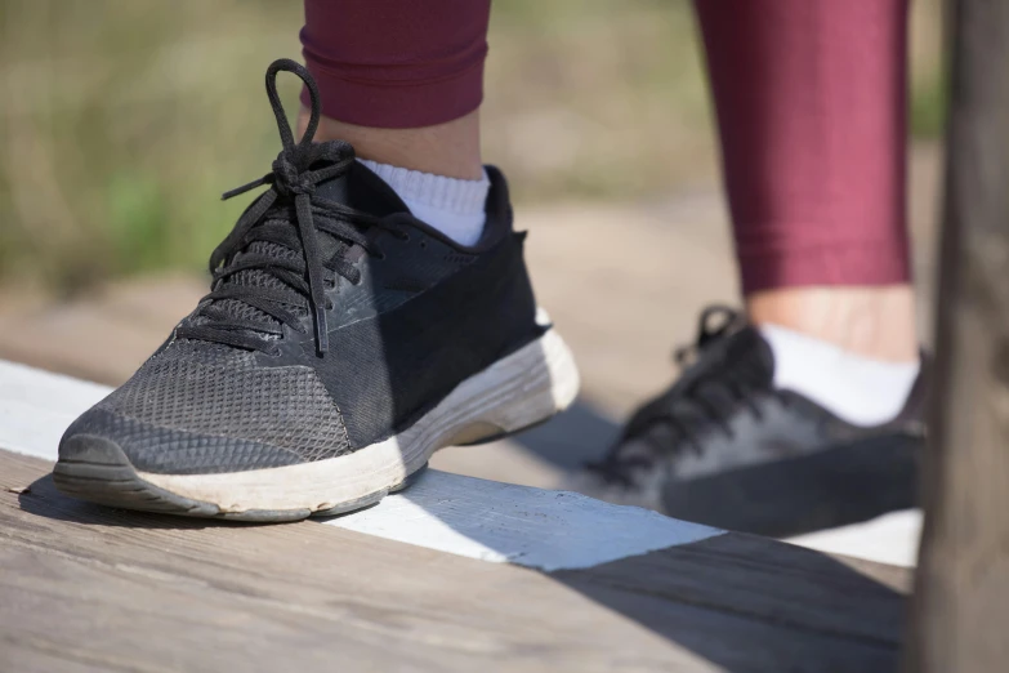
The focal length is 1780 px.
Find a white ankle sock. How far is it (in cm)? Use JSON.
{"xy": [839, 377], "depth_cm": 99.1}
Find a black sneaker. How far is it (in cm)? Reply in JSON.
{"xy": [325, 353], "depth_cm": 75.2}
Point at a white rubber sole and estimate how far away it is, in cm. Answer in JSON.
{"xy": [411, 449], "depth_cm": 77.8}
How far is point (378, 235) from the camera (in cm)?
78.2
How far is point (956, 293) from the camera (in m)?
0.537
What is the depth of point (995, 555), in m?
0.537
